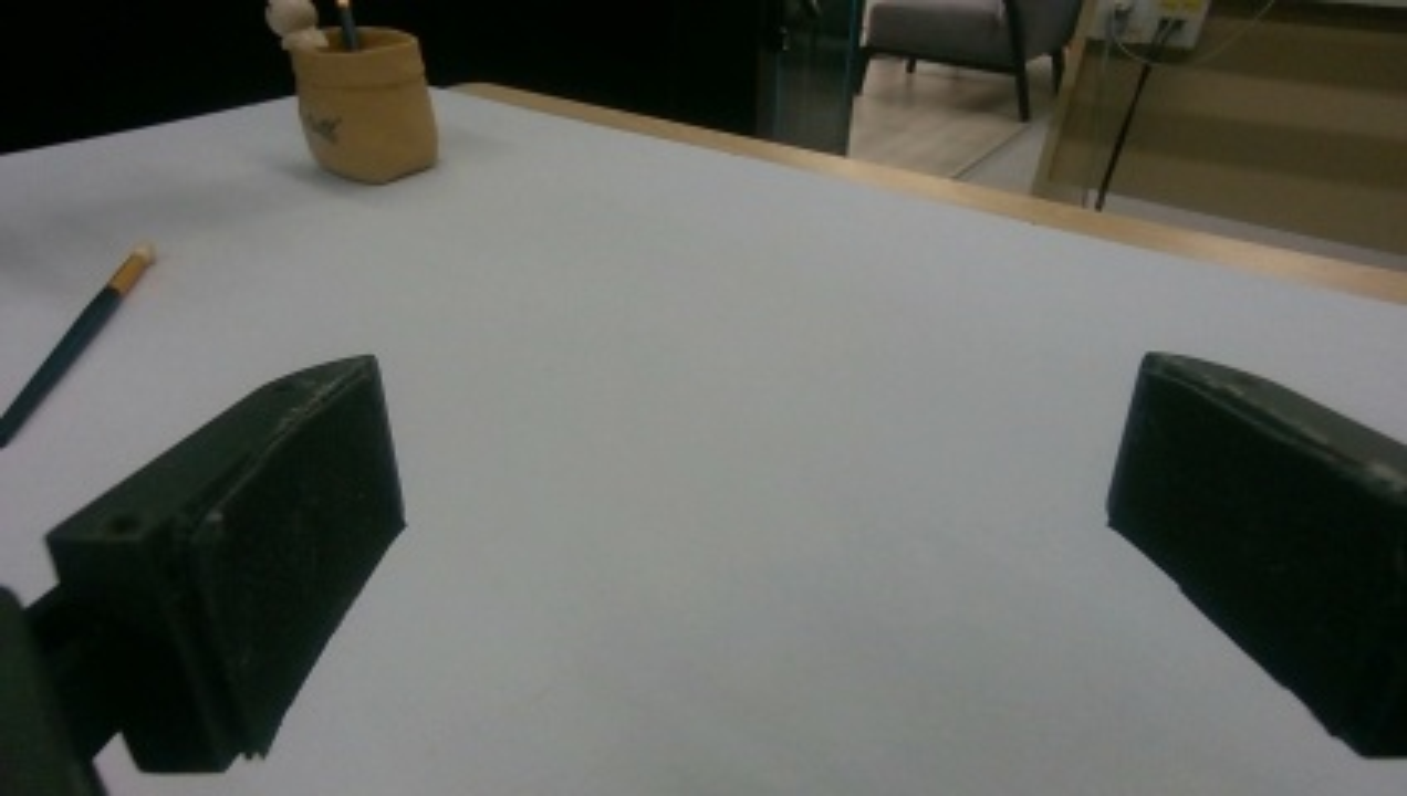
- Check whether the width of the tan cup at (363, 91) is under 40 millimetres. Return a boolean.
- false
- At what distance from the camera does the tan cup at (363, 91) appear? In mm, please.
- roughly 417 millimetres
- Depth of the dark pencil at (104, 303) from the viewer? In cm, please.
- roughly 31.3 centimetres
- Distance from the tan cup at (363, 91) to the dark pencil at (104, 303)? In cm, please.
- roughly 18.4 centimetres
